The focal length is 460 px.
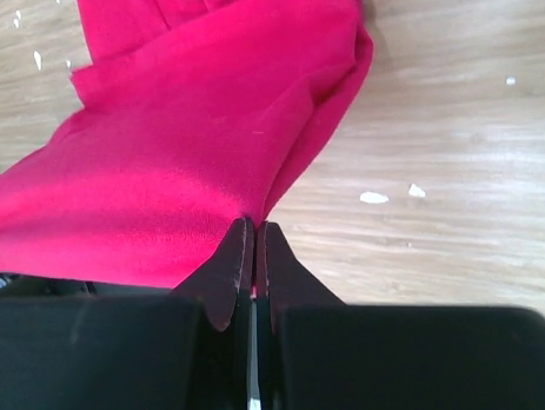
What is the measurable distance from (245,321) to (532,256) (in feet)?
0.779

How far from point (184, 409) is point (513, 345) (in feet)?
0.082

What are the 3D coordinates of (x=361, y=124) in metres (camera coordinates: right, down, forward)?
(0.055, -0.050, 0.281)

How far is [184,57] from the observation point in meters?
0.313

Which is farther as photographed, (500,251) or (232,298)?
(500,251)

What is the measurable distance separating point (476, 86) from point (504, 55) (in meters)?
0.020

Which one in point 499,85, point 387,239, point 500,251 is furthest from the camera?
point 387,239

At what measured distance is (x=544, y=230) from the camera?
249 mm

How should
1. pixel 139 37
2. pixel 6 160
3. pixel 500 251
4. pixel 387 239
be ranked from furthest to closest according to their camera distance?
pixel 6 160
pixel 139 37
pixel 387 239
pixel 500 251

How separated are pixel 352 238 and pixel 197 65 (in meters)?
0.160

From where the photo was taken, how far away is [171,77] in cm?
32.8

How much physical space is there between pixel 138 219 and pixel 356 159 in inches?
5.95

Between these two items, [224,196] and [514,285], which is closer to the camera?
[224,196]

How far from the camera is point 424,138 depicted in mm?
264

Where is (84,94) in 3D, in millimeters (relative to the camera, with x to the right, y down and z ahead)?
(-154, -90, 368)

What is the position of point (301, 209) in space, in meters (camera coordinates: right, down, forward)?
(0.021, 0.003, 0.331)

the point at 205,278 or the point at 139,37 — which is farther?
the point at 139,37

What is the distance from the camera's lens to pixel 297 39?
26.6 centimetres

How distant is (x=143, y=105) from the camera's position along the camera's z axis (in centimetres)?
34.2

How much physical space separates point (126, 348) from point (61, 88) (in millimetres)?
453

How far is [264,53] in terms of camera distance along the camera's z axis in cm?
28.0

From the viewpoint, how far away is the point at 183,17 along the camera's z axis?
30.5 cm

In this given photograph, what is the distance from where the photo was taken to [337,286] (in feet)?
1.120
